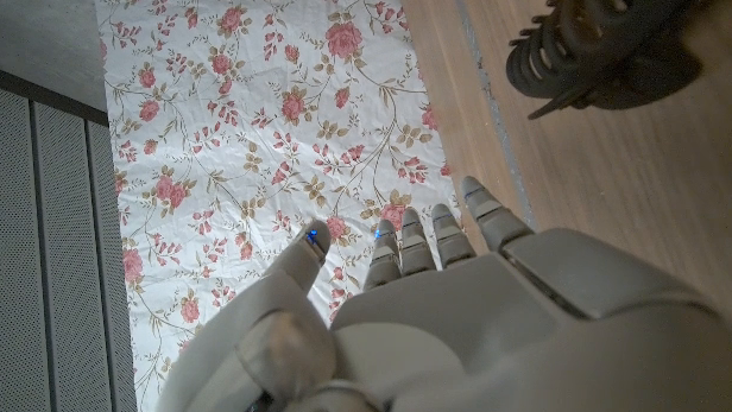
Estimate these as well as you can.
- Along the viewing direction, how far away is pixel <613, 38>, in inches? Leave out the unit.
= 3.7
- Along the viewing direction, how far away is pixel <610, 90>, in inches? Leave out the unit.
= 4.4
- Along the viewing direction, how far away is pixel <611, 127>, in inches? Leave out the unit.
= 5.4
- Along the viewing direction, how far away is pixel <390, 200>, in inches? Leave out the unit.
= 21.5
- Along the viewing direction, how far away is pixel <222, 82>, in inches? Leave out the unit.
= 25.9
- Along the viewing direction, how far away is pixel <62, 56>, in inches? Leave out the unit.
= 42.7
